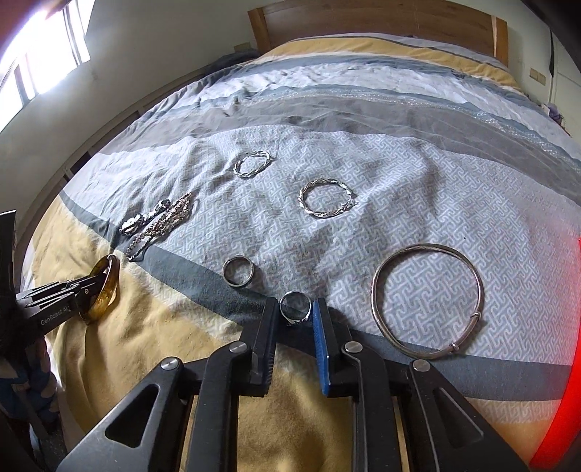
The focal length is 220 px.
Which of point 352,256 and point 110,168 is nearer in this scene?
point 352,256

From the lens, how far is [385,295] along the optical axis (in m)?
0.112

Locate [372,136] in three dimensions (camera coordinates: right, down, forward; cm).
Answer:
(7.8, -11.2, 19.8)

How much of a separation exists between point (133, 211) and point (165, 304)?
0.513 ft

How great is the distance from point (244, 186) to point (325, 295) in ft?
0.395

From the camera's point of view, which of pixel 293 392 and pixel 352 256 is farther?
pixel 352 256

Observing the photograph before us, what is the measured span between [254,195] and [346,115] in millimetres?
168

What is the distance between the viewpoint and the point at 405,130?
0.202m

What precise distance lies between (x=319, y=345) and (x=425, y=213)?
11.4 cm

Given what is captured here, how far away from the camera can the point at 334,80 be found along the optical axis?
0.399 meters

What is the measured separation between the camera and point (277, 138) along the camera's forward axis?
22.5cm

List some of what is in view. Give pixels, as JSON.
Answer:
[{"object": "plain band ring", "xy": [238, 271]}, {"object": "wooden headboard", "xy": [381, 21]}, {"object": "large thin silver bangle", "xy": [429, 301]}, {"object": "red tray", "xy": [565, 419]}, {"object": "small signet ring", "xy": [295, 308]}]

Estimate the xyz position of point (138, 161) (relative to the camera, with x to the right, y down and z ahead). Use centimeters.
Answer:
(-29.5, -16.0, 32.0)

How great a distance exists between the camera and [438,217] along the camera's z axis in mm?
131

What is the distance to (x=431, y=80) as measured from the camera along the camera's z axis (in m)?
0.380

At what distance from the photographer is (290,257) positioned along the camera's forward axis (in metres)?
0.136

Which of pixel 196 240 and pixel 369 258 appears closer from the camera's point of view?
pixel 369 258

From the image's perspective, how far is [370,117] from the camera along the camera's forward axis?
23.2 centimetres
